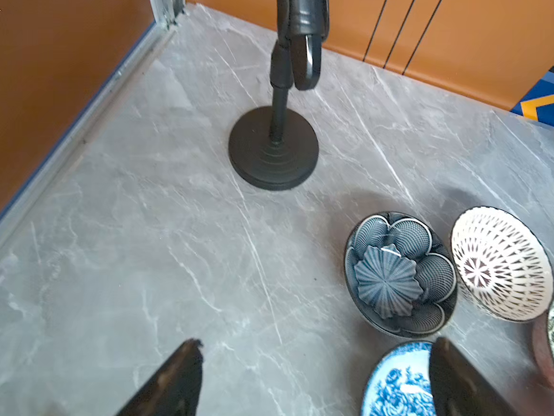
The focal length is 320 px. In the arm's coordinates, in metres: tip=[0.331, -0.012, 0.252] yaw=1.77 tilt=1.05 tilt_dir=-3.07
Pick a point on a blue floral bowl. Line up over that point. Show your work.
Blue floral bowl: at (396, 409)
Where the gripper would land: (261, 381)
Error right in the picture ≈ 0.120 m
Error up in the picture ≈ -0.021 m
Picture right, in the arm's axes = (cos(yaw), sin(yaw)) = (cos(1.77), sin(1.77)) = (-0.198, 0.980)
Picture up, in the arm's axes = (-sin(yaw), cos(yaw)) = (-0.980, -0.198)
Move = error right * picture right + error up * picture up = 0.120 * (-0.198, 0.980) + (-0.021) * (-0.980, -0.198) = (-0.003, 0.122) m
Target = tip + move = (0.331, -0.012) + (-0.003, 0.122) = (0.328, 0.110) m
Distance to move = sqrt((-0.003)^2 + 0.122^2) = 0.122 m
Lined up already (within 0.02 m)? 0.122 >= 0.02, so no
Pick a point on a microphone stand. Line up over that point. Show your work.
Microphone stand: at (274, 155)
Where the gripper would land: (261, 381)
Error right in the picture ≈ -0.006 m (measured in the arm's xy plane; from this camera angle, the point appears right of the landing spot)
Error up in the picture ≈ 0.216 m
Picture right, in the arm's axes = (cos(yaw), sin(yaw)) = (cos(1.77), sin(1.77)) = (-0.198, 0.980)
Picture up, in the arm's axes = (-sin(yaw), cos(yaw)) = (-0.980, -0.198)
Move = error right * picture right + error up * picture up = -0.006 * (-0.198, 0.980) + 0.216 * (-0.980, -0.198) = (-0.210, -0.049) m
Target = tip + move = (0.331, -0.012) + (-0.210, -0.049) = (0.121, -0.061) m
Distance to move = sqrt((-0.210)^2 + (-0.049)^2) = 0.216 m
Lined up already (within 0.02 m)? 0.216 >= 0.02, so no
